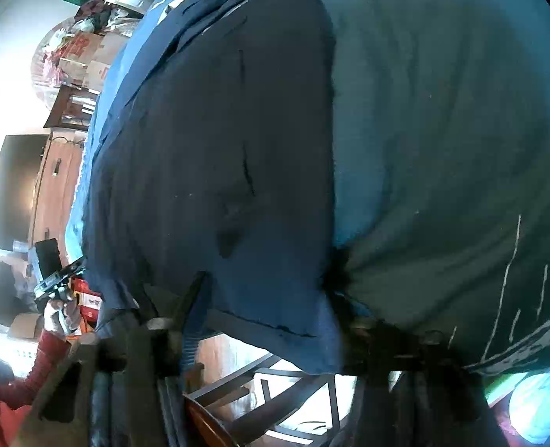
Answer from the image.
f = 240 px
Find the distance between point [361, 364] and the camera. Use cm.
About 7.3 cm
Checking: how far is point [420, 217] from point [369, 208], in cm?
About 2.5 cm
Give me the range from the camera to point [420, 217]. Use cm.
About 9.5 cm
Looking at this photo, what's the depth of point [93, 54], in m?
About 1.137 m
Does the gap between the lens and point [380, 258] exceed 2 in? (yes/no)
Yes
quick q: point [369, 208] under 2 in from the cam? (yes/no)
No
